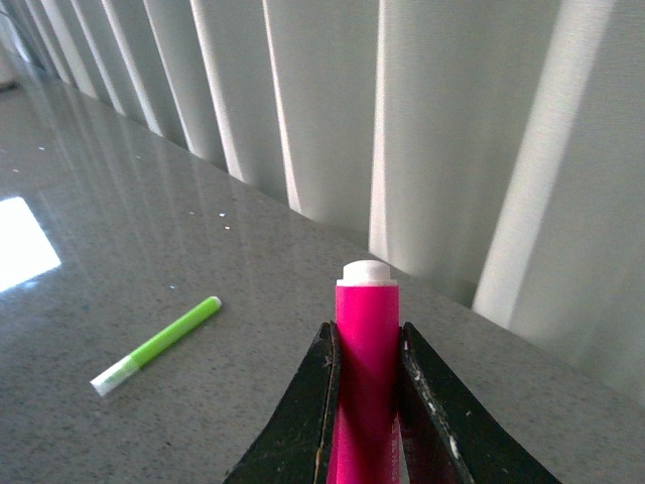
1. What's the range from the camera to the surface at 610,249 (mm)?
I'd estimate 306 millimeters.
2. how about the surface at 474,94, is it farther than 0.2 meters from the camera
yes
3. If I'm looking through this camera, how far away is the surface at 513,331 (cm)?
It's 38.6 centimeters away.
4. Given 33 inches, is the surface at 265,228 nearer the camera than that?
yes
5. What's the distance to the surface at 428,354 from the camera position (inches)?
I'd estimate 3.3 inches.
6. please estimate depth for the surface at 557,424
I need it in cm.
Approximately 31.3 centimeters.
